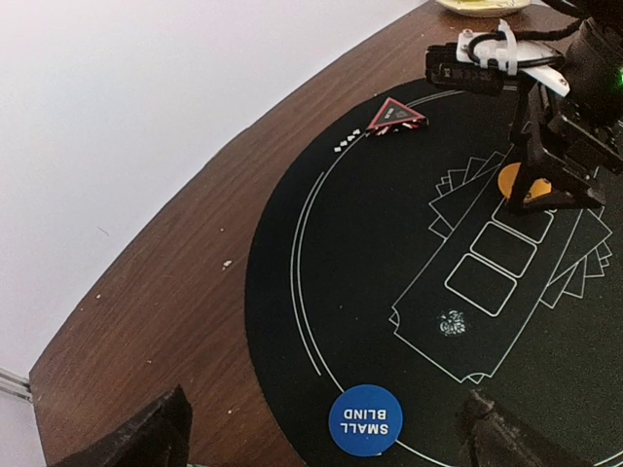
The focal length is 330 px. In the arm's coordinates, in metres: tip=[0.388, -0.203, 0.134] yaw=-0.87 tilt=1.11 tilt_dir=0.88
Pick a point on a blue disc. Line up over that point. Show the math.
Blue disc: pixel (366, 413)
Going straight down, the gripper lands at: (385, 433)
Gap right in the picture ≈ -0.012 m
Gap up in the picture ≈ 0.014 m
Picture right, in the arm's axes = (cos(yaw), sin(yaw)) = (cos(-0.87), sin(-0.87)) = (0.645, -0.764)
Picture up, in the arm's axes = (-sin(yaw), cos(yaw)) = (0.764, 0.645)
Move = gap right × picture right + gap up × picture up = -0.012 × (0.645, -0.764) + 0.014 × (0.764, 0.645) = (0.003, 0.018) m
New position = tip + move = (0.388, -0.203) + (0.003, 0.018) = (0.391, -0.185) m
Distance to move = √(0.003² + 0.018²) = 0.018 m
Already lined up (within 0.02 m)? 0.018 < 0.02, so yes
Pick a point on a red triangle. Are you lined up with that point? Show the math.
Red triangle: pixel (387, 117)
Going straight down, the gripper lands at: (385, 433)
Gap right in the picture ≈ 0.038 m
Gap up in the picture ≈ 0.301 m
Picture right, in the arm's axes = (cos(yaw), sin(yaw)) = (cos(-0.87), sin(-0.87)) = (0.645, -0.764)
Picture up, in the arm's axes = (-sin(yaw), cos(yaw)) = (0.764, 0.645)
Move = gap right × picture right + gap up × picture up = 0.038 × (0.645, -0.764) + 0.301 × (0.764, 0.645) = (0.254, 0.165) m
New position = tip + move = (0.388, -0.203) + (0.254, 0.165) = (0.642, -0.038) m
Distance to move = √(0.254² + 0.165²) = 0.303 m
Lined up (within 0.02 m)? 0.303 ≥ 0.02, so no
